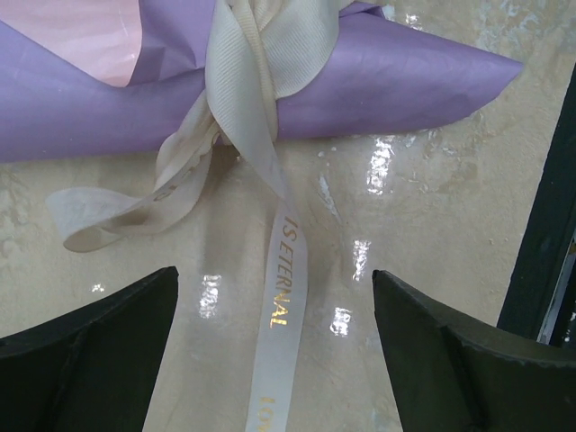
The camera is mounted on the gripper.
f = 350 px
[request] Does moving the gripper forward 8 centimetres result in the fingertips stopping short of the cream ribbon seen at (268,45)? Answer yes or no.
[reply] No
[request] Which direction, right or left, gets the cream ribbon seen at (268,45) over to the lilac paper cone seen at (392,76)?
[reply] right
